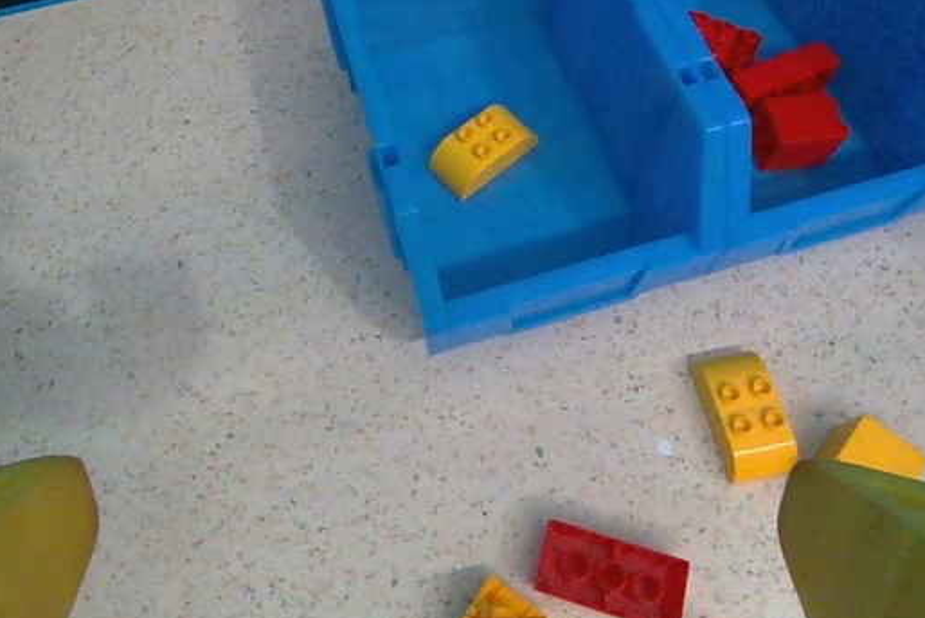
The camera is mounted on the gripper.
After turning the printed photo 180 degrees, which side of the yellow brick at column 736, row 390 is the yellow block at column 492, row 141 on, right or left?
Right

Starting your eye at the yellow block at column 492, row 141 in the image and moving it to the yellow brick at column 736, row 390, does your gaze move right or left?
Right

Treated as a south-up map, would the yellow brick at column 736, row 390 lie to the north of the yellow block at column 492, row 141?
Yes

